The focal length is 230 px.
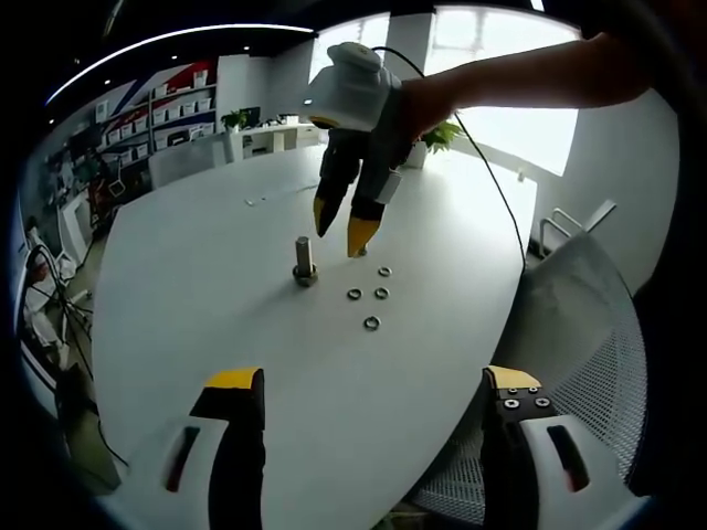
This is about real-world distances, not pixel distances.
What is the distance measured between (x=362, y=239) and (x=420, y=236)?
244 mm

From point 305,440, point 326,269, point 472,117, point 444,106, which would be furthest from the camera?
point 472,117

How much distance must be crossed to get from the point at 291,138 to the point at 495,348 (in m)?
3.493

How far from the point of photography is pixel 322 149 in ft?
3.721

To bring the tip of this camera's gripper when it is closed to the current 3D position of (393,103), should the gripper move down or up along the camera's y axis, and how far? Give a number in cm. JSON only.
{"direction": "up", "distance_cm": 20.2}

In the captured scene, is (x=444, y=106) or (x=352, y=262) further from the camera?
(x=352, y=262)

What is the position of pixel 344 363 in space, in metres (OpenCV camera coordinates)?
(-0.023, 0.097, 0.226)

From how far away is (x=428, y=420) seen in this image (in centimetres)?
18.2

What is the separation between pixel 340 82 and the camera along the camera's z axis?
131mm

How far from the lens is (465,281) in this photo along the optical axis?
35.3cm

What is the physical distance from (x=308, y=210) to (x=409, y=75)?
9.679 feet

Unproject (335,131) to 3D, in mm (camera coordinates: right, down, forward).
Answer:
(-33, -143, 212)

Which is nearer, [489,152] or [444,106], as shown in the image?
[444,106]

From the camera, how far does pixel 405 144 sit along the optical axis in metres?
0.194

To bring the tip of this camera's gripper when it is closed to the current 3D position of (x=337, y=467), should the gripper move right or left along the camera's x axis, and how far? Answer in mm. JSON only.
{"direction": "left", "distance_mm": 28}

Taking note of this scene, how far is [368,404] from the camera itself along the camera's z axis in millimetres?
193

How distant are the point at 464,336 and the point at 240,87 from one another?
5578 millimetres

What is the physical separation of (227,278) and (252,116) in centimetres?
388.6

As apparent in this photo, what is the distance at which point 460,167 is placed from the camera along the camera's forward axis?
1.174 meters

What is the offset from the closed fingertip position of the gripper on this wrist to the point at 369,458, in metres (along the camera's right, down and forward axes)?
(-0.001, 0.102, 0.035)

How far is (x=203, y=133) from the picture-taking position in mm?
3123

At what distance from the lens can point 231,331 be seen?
0.771 ft

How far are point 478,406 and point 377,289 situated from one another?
0.654ft

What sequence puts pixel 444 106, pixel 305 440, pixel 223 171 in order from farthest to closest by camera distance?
pixel 223 171 → pixel 444 106 → pixel 305 440

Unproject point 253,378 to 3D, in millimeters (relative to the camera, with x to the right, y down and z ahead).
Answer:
(-51, 49, 88)

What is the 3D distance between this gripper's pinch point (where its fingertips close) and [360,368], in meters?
0.117

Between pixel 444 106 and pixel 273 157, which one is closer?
pixel 444 106
